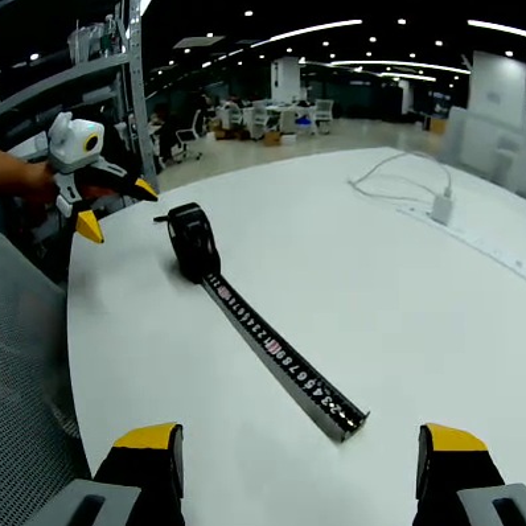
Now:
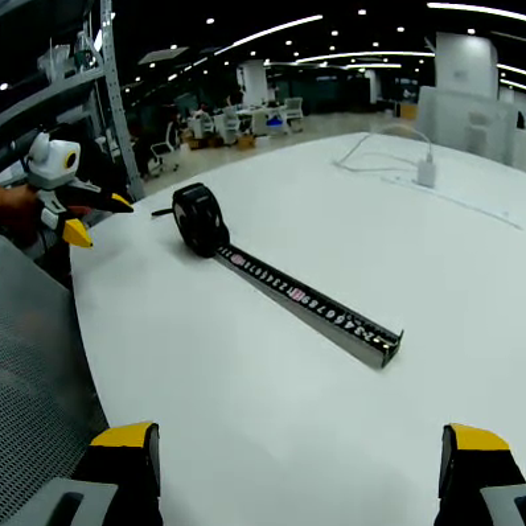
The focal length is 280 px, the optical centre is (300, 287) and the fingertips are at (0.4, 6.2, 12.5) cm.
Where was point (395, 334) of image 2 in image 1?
[362, 412]
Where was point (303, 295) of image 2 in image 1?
[279, 349]
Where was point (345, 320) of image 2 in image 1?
[315, 386]
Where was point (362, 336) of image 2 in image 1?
[328, 407]
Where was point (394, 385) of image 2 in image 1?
[354, 460]
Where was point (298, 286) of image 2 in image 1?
[275, 337]
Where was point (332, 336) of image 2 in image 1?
[299, 400]
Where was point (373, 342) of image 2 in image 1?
[337, 417]
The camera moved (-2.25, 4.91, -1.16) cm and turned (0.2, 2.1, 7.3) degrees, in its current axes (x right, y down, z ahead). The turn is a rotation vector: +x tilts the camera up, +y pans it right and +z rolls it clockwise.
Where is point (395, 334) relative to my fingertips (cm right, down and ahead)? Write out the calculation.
In image 1: (362, 412)
Lens distortion: too large to triangulate
Depth by eye ≈ 20.0 cm
Right of the camera ≈ 7.1 cm
Down from the camera ≈ 3.5 cm
From the fingertips = (right, down, depth) − fingertips = (7.1, 3.5, 20.0) − (0.4, 6.2, 12.5) = (6.7, -2.7, 7.5) cm
If I closed now, would that point be between the fingertips? no
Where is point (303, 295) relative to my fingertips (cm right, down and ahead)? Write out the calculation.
In image 1: (279, 349)
Lens distortion: small
Without the rotation = (279, 349) rotated by (-0.2, -2.1, -7.3) degrees = (277, 353)
Parallax in y = 353 − 295 = 58 px
Pixels from centre = 353 − 287 = 66 px
Depth = (focal length × move down − pixels from centre × move ahead) / parallax = (280 × 4.91 − 66 × (-1.16)) / 58 = (1374.8 − (-76.56)) / 58 = 1451.36 / 58 = 25.0 cm
Right of the camera = (x − centre x) × depth / focal length = (303 − 300) × 25.0 / 280 = 0.3 cm
Down from the camera = (y − centre y) × depth / focal length = (295 − 287) × 25.0 / 280 = 0.7 cm
From the fingertips = (right, down, depth) − fingertips = (0.3, 0.7, 25.0) − (0.4, 6.2, 12.5) = (-0.1, -5.5, 12.5) cm
If I closed now, would that point be between the fingertips? no
